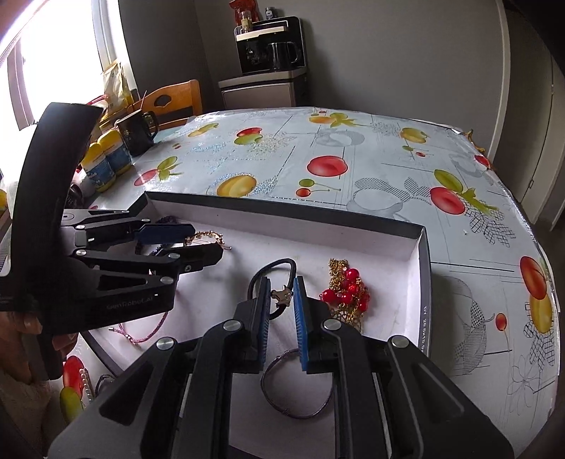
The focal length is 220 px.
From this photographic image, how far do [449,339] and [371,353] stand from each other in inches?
4.17

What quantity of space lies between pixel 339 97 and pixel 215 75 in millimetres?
846

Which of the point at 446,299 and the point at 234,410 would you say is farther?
the point at 446,299

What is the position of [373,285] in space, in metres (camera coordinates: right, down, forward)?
(0.070, 0.041, 0.150)

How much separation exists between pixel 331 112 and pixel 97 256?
51.7cm

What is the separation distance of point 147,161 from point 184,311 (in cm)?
41.6

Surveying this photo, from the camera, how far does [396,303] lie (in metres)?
0.136

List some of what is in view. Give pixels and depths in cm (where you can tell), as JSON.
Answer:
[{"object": "coffee machine", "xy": [268, 49], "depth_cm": 88.1}, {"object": "black mug", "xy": [136, 136], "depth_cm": 43.4}, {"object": "thin metal bangle", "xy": [300, 388]}, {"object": "white floor", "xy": [241, 259], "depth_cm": 18.4}, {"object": "metal charm", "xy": [281, 295], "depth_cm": 12.1}, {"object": "wooden chair", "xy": [173, 102], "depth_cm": 63.3}]

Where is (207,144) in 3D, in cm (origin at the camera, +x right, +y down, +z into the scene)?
(-14.8, -17.9, 40.2)

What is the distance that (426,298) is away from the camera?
101mm

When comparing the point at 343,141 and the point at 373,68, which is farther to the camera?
the point at 373,68

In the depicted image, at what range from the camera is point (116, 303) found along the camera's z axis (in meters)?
0.073

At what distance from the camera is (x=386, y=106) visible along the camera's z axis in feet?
3.315

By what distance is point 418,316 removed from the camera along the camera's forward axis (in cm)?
10.6

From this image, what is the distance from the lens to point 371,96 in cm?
100.5

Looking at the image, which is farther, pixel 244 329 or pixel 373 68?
pixel 373 68

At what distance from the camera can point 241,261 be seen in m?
0.183

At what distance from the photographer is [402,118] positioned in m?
0.408
